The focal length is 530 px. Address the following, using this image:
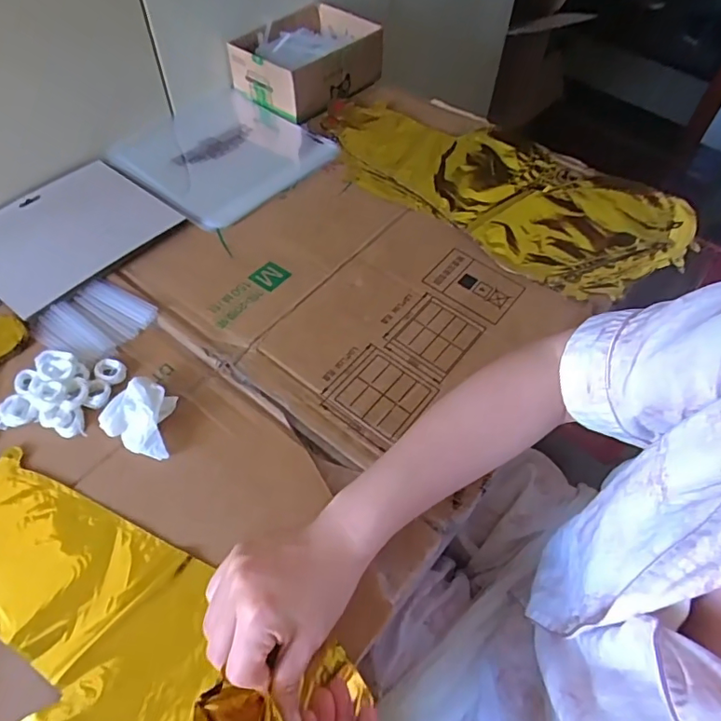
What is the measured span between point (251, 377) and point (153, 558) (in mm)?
172

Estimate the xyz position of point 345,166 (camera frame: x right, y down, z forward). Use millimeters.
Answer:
(-20, -251, 690)

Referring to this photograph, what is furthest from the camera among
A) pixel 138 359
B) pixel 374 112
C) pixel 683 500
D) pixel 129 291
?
pixel 374 112

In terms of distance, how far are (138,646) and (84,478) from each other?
0.456 ft

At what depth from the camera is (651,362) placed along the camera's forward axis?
0.330 meters

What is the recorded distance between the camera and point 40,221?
1.953 ft

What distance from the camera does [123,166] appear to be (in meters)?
0.660

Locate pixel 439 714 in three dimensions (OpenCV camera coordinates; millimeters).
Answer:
(68, 307, 461)

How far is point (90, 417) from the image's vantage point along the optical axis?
0.460 meters

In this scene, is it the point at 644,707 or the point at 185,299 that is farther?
the point at 185,299

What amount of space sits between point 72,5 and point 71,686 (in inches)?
27.14

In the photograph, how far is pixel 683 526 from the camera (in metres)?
0.283

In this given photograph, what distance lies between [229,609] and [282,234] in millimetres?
408

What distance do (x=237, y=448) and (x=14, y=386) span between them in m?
0.208

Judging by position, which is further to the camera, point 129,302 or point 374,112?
point 374,112

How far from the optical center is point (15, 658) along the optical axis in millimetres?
350

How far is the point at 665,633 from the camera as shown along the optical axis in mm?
255

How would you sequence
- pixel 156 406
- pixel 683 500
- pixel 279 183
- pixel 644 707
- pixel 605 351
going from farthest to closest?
pixel 279 183
pixel 156 406
pixel 605 351
pixel 683 500
pixel 644 707

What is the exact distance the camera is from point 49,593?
37.3cm

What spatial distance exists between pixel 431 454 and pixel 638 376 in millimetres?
140

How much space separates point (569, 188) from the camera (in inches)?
27.25

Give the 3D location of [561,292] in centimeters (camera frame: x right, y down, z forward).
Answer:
(21.9, -7.5, 58.1)

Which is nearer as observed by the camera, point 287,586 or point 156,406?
point 287,586
